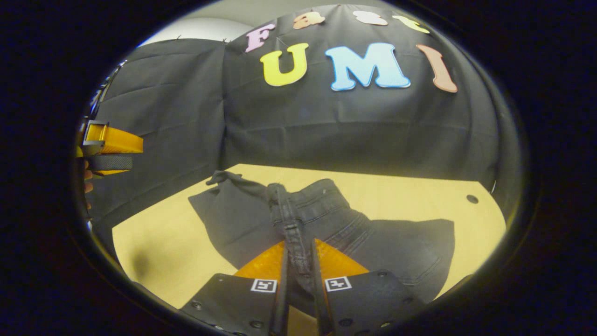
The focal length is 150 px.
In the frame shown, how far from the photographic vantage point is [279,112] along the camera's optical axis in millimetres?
719

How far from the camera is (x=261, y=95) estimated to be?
2.392 feet

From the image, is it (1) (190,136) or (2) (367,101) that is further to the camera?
(1) (190,136)

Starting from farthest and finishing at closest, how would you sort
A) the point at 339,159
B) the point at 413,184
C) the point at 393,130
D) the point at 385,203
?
the point at 339,159, the point at 393,130, the point at 413,184, the point at 385,203

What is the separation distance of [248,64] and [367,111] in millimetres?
817

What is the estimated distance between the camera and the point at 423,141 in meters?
0.456

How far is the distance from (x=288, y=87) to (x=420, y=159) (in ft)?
2.419

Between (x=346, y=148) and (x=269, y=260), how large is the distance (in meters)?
0.617

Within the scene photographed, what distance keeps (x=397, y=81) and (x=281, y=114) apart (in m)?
0.599

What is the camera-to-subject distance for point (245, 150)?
92.3 centimetres

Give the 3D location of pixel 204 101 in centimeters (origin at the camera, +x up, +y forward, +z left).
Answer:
(63.7, 87.9, 74.2)

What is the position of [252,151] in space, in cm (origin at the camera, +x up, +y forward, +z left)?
(14.8, 89.8, 29.1)

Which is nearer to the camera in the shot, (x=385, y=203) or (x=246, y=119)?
(x=385, y=203)

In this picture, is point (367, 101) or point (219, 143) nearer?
point (367, 101)

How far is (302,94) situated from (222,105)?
69.5cm

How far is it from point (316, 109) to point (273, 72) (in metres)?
0.378

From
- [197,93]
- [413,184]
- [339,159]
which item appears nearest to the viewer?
[413,184]

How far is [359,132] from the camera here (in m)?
0.575

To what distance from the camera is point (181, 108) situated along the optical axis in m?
0.762

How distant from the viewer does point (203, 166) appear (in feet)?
3.423

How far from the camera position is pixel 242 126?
34.22 inches

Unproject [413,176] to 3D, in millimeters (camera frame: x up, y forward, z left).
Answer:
(-22, 528, -512)

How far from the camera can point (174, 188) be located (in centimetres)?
90.3
